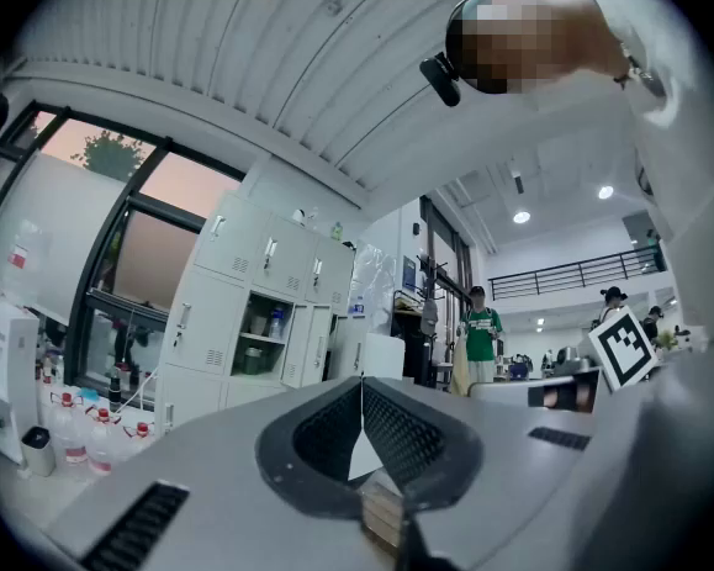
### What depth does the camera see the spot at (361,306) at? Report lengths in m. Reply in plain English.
Looks like 1.20m.

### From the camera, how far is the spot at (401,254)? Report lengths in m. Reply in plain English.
2.44m from the camera.

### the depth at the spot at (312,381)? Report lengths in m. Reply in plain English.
I'd estimate 0.77m.

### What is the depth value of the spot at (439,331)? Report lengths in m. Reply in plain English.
About 3.51m.

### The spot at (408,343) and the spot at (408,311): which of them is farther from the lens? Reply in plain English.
Looks like the spot at (408,311).

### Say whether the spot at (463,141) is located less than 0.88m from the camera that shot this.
No

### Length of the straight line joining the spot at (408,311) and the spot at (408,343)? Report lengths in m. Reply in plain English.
It's about 0.47m.

